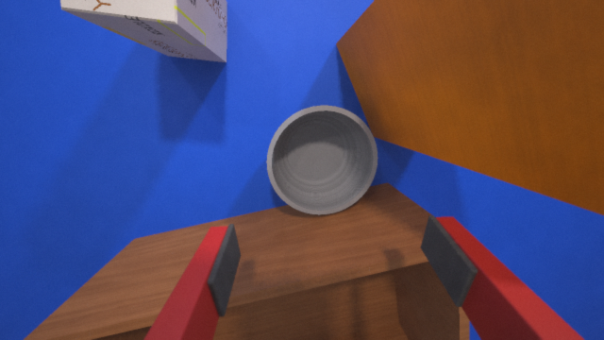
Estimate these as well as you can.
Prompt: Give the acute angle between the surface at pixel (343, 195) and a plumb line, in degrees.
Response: 7

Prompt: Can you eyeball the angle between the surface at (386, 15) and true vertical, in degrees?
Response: 0

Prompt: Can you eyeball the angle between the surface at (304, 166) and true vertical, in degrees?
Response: 90

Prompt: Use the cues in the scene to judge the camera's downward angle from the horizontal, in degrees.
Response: 74

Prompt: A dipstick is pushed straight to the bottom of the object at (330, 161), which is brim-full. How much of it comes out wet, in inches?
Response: 1.7

